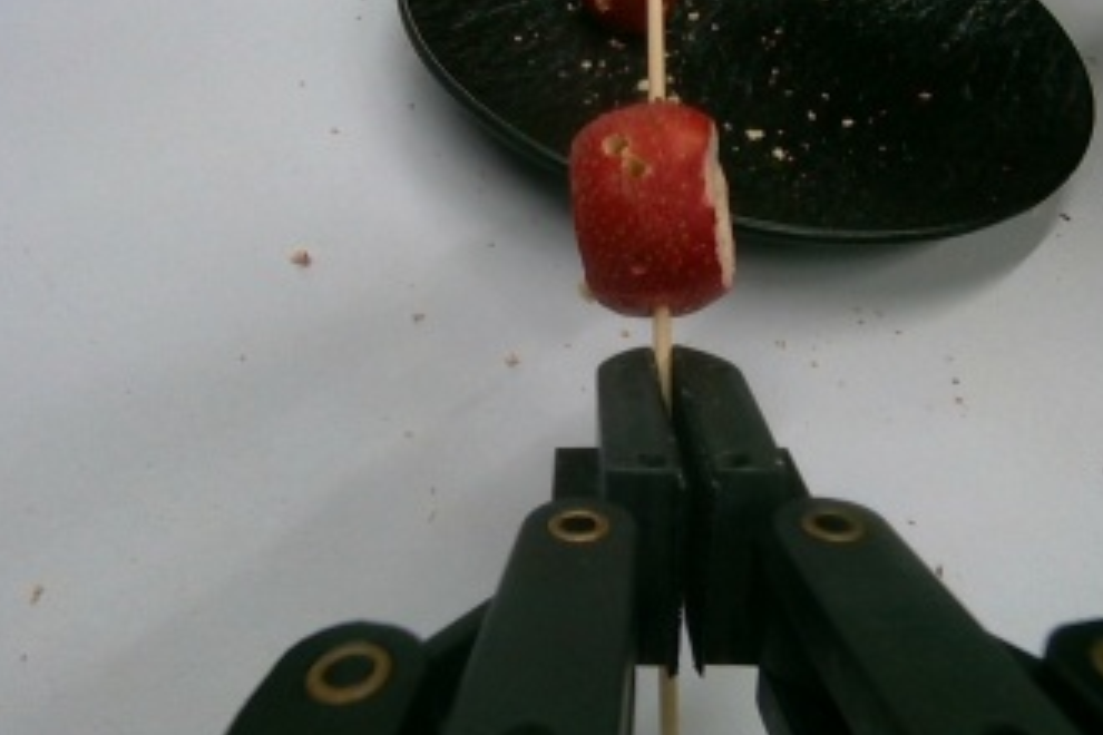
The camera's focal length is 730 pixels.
The red fruit chunk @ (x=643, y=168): which way does the black plate @ (x=887, y=78) have to move to get there, right or left? left
Suppose the black plate @ (x=887, y=78) doesn't move. Would the red fruit chunk have to travel farther from the camera or closer to the camera to reach it? farther
With the gripper camera view in mind, would the red fruit chunk be wider than 4.2 cm? no
